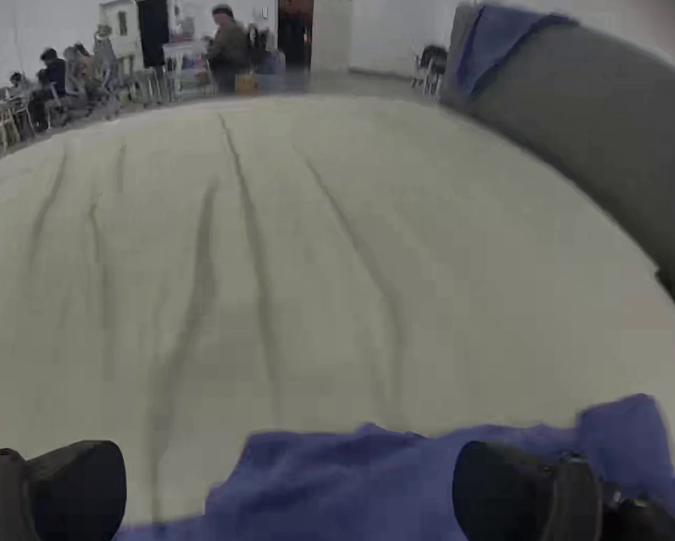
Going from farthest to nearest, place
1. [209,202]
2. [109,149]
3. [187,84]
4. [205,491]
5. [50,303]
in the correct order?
[187,84] > [109,149] > [209,202] > [50,303] > [205,491]

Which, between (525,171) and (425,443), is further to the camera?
(525,171)

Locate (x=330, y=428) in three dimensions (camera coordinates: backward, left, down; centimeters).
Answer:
(-17.7, 0.2, 10.2)

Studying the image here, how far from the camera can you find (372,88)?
448.8 centimetres

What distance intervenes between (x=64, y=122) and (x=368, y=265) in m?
4.89

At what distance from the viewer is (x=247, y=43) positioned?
296.7cm

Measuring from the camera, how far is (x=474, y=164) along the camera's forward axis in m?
0.59

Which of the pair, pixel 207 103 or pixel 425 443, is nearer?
pixel 425 443

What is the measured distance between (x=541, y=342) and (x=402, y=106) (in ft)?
3.09

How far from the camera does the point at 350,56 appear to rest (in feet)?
19.30

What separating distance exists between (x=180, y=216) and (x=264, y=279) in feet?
0.50

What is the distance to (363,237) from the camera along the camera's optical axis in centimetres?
33.2

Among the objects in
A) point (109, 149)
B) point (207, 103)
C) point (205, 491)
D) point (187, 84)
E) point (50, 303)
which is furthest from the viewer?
point (187, 84)

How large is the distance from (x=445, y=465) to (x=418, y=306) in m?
0.14

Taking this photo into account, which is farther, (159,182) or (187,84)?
(187,84)

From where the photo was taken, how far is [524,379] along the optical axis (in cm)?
22.5

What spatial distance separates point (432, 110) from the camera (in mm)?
985

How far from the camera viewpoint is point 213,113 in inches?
27.00

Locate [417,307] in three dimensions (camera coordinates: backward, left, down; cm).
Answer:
(-26.6, -7.3, 3.2)

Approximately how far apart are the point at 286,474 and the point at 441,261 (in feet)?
0.85

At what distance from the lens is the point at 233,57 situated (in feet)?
9.61

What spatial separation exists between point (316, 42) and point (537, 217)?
7.02 m

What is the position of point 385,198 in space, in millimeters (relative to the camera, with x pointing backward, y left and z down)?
(-406, -68, -99)
